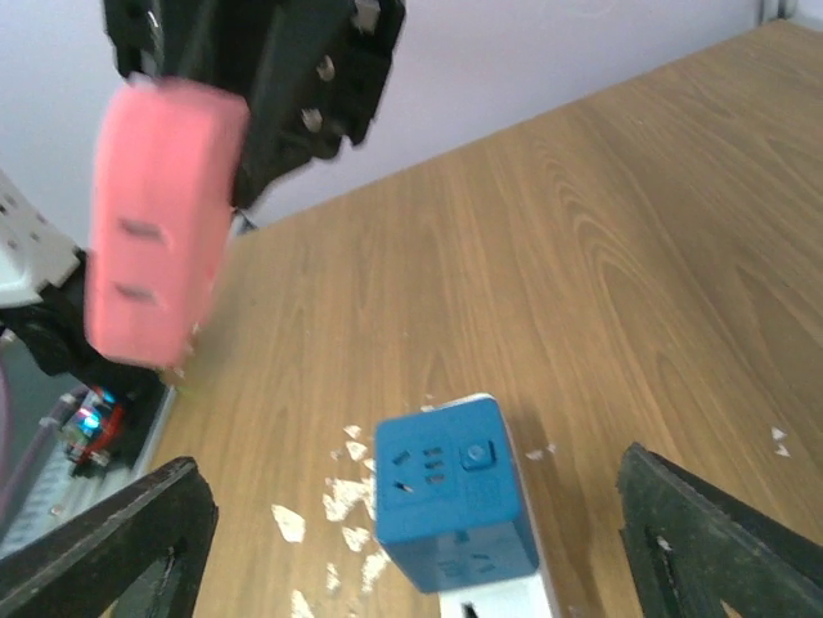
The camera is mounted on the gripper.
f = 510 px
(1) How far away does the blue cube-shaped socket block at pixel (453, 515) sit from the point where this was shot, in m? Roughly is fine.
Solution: About 0.19 metres.
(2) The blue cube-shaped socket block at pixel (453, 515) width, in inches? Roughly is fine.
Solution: About 2 inches.
